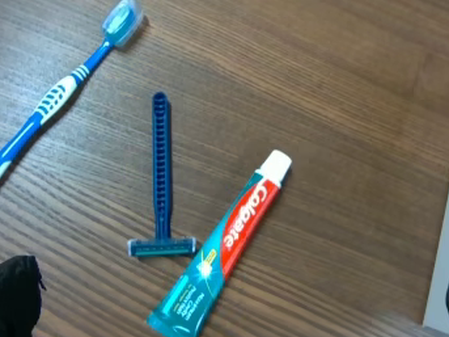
1. Scanning the image from right to left, would you reach the toothpaste tube after or before the gripper?
after
2. Should a stitched panorama frame go on the left or right edge to reveal more space on the side of the gripper opposite the toothpaste tube?
right
